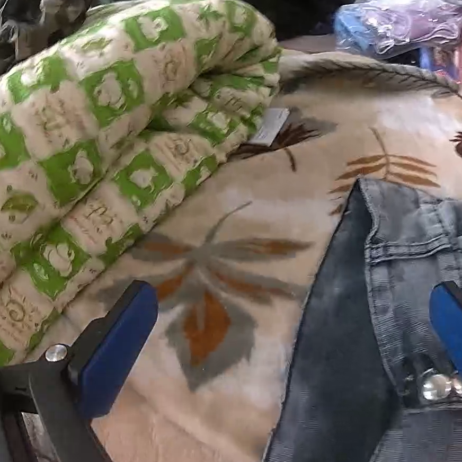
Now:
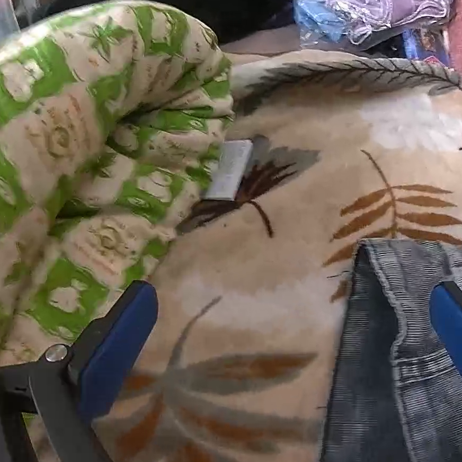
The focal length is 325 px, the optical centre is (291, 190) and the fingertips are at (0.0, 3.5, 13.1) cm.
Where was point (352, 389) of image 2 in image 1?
[334, 267]
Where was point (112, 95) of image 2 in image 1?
[206, 52]
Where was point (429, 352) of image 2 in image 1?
[393, 244]
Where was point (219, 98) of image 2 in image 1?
[270, 73]
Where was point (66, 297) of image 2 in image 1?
[143, 177]
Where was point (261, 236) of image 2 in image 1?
[286, 169]
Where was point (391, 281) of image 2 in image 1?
[373, 199]
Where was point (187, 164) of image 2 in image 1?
[241, 113]
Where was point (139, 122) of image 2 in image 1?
[212, 78]
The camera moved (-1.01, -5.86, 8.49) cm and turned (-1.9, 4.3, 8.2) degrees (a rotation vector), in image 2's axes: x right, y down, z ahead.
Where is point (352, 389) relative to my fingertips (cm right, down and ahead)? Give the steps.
Same point in image 1: (334, 267)
Lens distortion: too large to triangulate
Estimated depth ≈ 14.0 cm
Right of the camera ≈ 3.1 cm
Down from the camera ≈ 10.0 cm
Offset = (right, down, depth) - fingertips = (3.1, 10.0, 14.0) - (0.0, 3.5, 13.1) = (3.1, 6.5, 0.9) cm
Between the fingers? no
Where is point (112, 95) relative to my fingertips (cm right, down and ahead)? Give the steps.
Same point in image 1: (206, 52)
Lens distortion: too large to triangulate
Estimated depth ≈ 14.3 cm
Right of the camera ≈ -9.1 cm
Down from the camera ≈ -4.9 cm
Offset = (right, down, depth) - fingertips = (-9.1, -4.9, 14.3) - (0.0, 3.5, 13.1) = (-9.1, -8.4, 1.2) cm
Between the fingers? no
